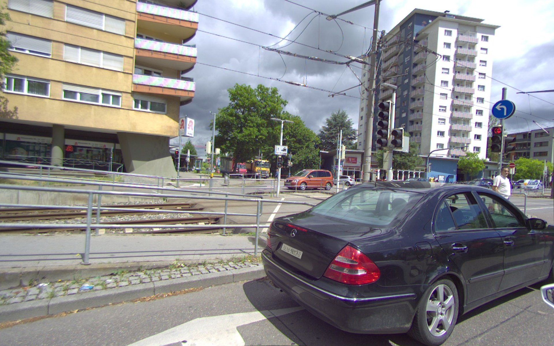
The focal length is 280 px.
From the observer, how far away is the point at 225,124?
3031cm

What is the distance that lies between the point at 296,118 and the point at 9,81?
5245cm

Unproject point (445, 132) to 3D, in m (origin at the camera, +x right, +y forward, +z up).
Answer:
(38.22, 65.39, 9.44)

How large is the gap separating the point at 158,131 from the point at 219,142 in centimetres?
855

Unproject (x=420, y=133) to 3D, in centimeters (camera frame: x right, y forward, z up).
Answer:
(3374, 6780, 961)

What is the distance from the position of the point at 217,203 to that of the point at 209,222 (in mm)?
2699

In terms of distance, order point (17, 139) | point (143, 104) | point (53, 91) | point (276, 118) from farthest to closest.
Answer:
point (276, 118), point (143, 104), point (17, 139), point (53, 91)

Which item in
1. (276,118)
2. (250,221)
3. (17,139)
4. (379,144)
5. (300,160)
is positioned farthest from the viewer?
(300,160)

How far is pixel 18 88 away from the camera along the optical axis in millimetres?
20236

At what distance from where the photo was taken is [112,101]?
74.7 feet

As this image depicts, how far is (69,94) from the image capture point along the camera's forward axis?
2153 cm

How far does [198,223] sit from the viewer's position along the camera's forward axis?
27.5 ft

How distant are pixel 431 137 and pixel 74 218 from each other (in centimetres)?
7041

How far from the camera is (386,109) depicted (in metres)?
8.61

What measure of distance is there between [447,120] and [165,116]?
6414 centimetres

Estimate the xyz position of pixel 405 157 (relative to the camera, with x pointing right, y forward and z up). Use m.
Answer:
(21.95, 49.29, 2.89)

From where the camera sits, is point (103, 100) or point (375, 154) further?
point (375, 154)

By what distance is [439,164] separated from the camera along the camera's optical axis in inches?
2424

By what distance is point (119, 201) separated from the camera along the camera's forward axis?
11917mm

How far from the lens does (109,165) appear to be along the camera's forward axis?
21.1 meters

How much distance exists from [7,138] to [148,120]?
1094 cm

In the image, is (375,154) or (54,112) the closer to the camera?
(54,112)

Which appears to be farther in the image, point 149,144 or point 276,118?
point 276,118
